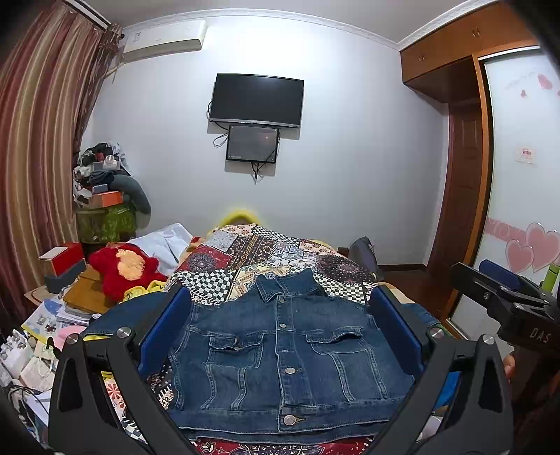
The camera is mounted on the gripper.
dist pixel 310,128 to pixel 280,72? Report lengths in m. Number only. 0.57
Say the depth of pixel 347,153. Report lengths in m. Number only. 1.77
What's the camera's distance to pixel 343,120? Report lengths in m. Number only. 1.68
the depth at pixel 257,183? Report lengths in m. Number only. 1.76
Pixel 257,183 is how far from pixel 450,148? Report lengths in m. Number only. 2.15
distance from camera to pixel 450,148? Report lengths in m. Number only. 1.73
